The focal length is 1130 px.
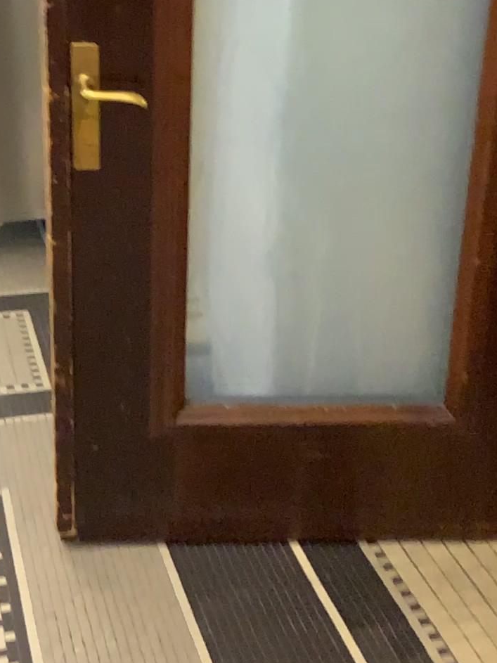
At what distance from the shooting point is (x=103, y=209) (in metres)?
2.08

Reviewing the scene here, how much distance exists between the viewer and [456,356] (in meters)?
2.31

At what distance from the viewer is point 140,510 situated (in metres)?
2.41

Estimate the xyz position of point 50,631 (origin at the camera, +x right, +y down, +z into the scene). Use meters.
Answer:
(-0.38, 0.57, 2.21)

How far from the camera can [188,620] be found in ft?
7.42

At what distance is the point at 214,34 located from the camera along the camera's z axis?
2562mm

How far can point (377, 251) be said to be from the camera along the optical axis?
244 cm

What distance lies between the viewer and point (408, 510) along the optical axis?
2485mm

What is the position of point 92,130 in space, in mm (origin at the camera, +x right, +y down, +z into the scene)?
(-279, -361, 1996)

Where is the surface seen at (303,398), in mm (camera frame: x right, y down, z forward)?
(123, 150, 2592)

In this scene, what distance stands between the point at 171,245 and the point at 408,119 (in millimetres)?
575

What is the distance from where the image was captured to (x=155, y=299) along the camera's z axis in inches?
85.6

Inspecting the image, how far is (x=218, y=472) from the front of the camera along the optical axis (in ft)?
7.87
